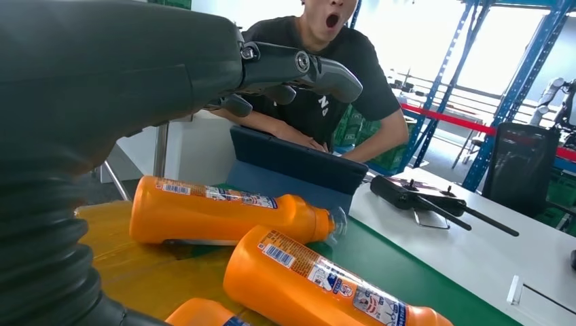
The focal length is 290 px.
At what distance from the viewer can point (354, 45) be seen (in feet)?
2.834

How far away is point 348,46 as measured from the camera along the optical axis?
2.822ft
